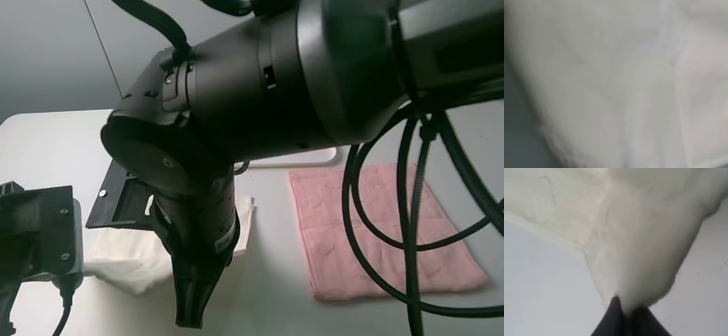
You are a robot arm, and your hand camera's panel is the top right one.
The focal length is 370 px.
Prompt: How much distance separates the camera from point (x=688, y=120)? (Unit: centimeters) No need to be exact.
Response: About 24 cm

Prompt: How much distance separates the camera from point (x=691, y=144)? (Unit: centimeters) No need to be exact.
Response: About 25 cm

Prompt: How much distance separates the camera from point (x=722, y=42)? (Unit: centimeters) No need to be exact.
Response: About 23 cm

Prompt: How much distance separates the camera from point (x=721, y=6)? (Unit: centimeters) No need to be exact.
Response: About 22 cm

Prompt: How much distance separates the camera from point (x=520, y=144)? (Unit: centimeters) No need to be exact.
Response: About 22 cm

